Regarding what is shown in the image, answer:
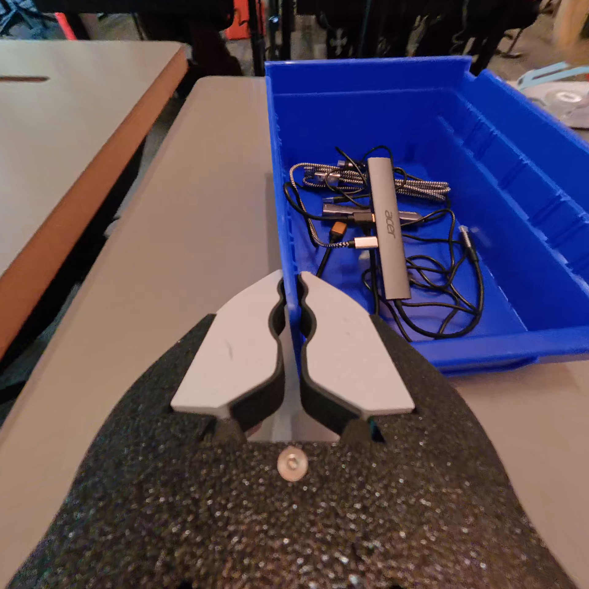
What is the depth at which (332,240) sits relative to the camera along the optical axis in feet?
0.795

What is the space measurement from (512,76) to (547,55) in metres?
0.788

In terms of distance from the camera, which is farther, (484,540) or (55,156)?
(55,156)

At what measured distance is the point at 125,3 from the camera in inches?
45.89

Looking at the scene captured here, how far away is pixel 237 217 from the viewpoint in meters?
0.275

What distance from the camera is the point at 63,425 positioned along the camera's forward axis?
16.7 cm

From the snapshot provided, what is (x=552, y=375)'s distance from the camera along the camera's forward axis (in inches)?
7.38

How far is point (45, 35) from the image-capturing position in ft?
8.714

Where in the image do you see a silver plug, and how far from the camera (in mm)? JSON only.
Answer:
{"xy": [465, 235], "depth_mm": 244}

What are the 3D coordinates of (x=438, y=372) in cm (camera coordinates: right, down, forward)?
(4.2, 2.3, 7.2)

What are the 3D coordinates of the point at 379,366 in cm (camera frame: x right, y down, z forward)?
(2.6, 2.1, 7.4)

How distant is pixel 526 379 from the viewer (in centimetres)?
18.6

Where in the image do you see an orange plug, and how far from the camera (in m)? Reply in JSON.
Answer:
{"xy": [338, 228], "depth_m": 0.241}

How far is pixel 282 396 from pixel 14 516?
19.7 centimetres

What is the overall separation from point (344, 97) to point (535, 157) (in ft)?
0.611

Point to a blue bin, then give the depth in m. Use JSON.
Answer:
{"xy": [366, 63], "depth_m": 0.246}

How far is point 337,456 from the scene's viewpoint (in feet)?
0.164

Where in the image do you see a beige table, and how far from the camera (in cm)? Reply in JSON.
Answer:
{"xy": [191, 255], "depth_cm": 24.7}

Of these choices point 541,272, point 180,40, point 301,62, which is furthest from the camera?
point 180,40

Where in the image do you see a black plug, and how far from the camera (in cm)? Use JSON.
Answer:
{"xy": [361, 218], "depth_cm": 20.4}

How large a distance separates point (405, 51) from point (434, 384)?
7.147 feet

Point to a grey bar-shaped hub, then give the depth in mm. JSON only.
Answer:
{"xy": [389, 229], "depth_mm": 196}

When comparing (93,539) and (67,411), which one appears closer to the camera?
(93,539)
